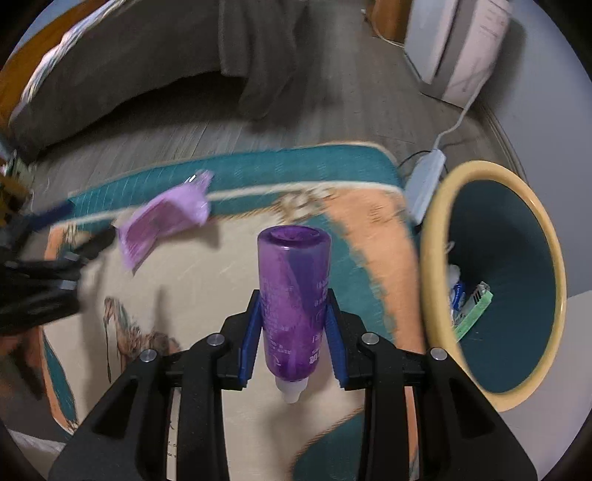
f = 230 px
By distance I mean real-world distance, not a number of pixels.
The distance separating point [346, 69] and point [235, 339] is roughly 36.7 inches.
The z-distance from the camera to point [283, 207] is 7.5 inches.
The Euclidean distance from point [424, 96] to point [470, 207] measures 27.0 inches.
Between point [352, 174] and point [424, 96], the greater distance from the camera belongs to point [424, 96].
